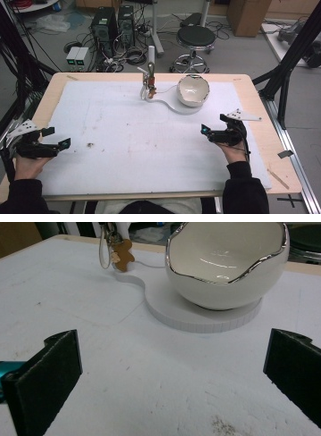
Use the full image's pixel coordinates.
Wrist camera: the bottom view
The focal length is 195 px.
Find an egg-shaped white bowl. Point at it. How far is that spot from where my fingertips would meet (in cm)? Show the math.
Where the fingertips would meet: at (166, 340), depth ≈ 11.2 cm
Egg-shaped white bowl: at (226, 264), depth ≈ 27.0 cm
Ahead = object depth - fingertip depth = 27.0 - 11.2 = 15.8 cm
Right of the fingertips ≈ 9.5 cm
Down from the fingertips ≈ -9.7 cm
Total distance = sqrt(ahead^2 + right^2 + down^2) = sqrt(15.8^2 + 9.5^2 + (-9.7)^2) = 20.8 cm
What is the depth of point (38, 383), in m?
0.062
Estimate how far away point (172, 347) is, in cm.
22.5
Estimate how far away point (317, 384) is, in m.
0.067
